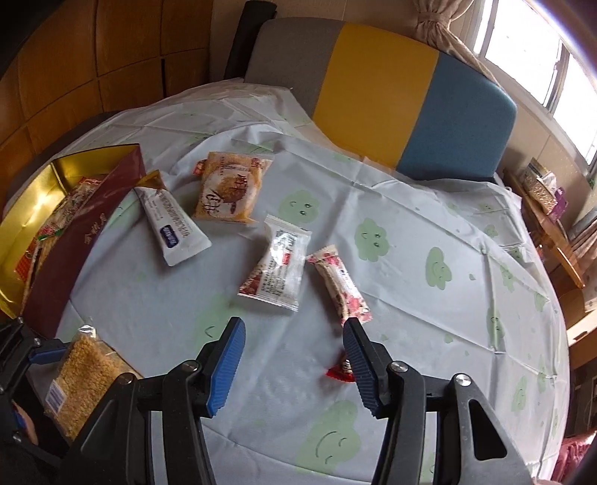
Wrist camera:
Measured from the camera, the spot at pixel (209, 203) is 21.3 centimetres away.
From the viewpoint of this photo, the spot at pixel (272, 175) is 29.2 centimetres away.
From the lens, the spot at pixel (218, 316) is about 17.6 centimetres away.
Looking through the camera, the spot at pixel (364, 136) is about 73.7 centimetres away.
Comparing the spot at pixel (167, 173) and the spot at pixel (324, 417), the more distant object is the spot at pixel (167, 173).
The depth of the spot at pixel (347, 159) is 35.4 centimetres.
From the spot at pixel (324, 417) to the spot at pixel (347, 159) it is 36.4 centimetres.
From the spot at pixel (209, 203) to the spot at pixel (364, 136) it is 74.9 centimetres.
